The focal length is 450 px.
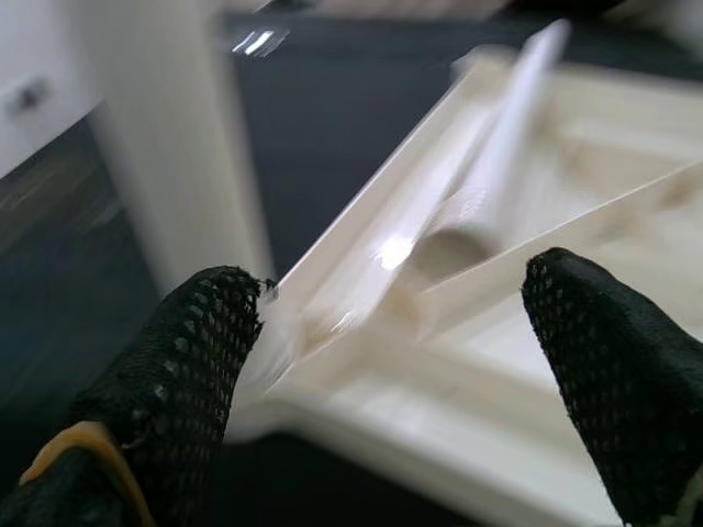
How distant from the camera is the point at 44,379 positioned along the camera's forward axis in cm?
24.5

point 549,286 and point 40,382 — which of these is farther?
point 40,382

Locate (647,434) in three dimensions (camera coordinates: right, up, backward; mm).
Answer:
(42, -25, -63)

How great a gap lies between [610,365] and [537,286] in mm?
27

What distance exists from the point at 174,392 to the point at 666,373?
0.069m

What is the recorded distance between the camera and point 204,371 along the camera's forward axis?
7.3cm

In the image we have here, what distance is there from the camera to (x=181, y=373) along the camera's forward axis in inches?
2.61

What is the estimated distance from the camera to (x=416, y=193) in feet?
1.092

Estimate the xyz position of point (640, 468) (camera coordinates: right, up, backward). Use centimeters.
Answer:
(4.2, -3.1, -6.5)

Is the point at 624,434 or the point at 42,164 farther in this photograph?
the point at 42,164

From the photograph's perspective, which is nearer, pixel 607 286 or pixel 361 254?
pixel 607 286

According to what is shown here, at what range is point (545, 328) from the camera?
9.1 cm

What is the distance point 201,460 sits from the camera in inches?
2.68

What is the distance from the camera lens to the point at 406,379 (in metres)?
0.210

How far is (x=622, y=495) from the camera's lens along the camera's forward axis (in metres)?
0.067

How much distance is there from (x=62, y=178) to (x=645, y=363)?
465 mm

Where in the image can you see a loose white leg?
(494, 153)
